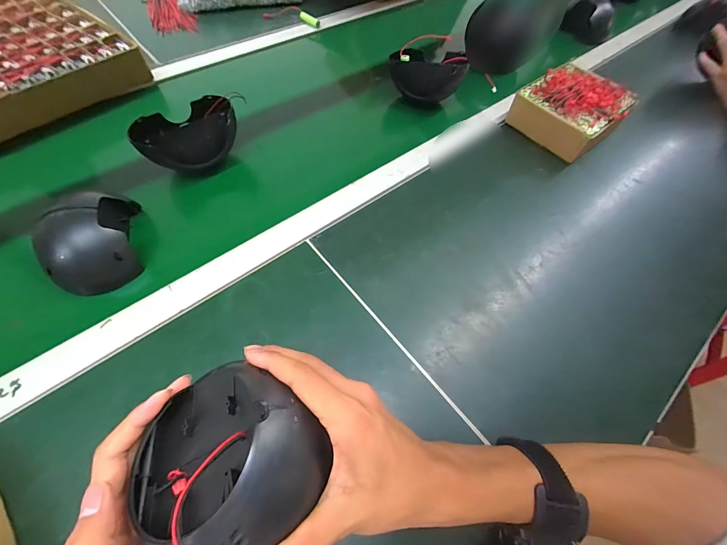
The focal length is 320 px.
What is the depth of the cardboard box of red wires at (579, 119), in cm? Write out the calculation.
Endpoints: (524, 87), (605, 137)
Actual span ≈ 15.7 cm
Apparent span = √((605 − 524)² + (137 − 87)²) = 95 px
Distance from the camera = focal length × actual span / apparent span = 320 × 15.7 / 95 = 52.9 cm
